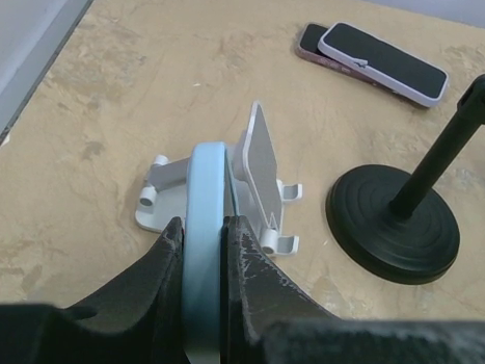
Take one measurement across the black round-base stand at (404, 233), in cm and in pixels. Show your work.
Physical size ≈ 10.8 cm
Edges: (334, 185), (450, 264)
Size in the image = √((450 - 334)² + (264 - 185)²) = 140 px
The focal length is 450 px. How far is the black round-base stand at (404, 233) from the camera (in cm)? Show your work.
Depth = focal length × physical size / size in the image = 450 × 10.8 / 140 = 34.7 cm
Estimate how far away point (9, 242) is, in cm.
30.1
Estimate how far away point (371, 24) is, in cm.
63.1
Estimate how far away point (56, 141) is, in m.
0.37
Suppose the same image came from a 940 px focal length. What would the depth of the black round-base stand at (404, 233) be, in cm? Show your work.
Depth = focal length × physical size / size in the image = 940 × 10.8 / 140 = 72.5 cm
